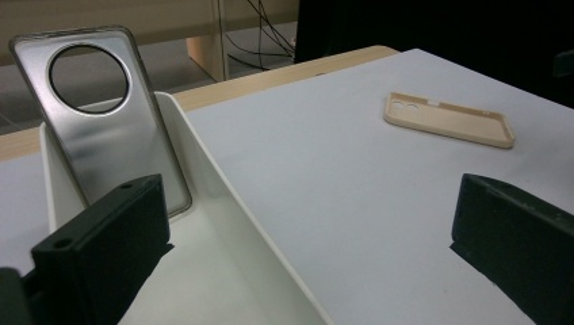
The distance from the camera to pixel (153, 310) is 211 mm.
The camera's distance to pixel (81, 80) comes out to 1852 mm.
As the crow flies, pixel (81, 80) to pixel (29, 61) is 2044 mm.
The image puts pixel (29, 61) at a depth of 204 mm.
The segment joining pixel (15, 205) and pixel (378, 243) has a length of 341 mm.
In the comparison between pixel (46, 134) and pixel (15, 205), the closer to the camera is pixel (46, 134).
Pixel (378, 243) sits 265 mm from the camera.
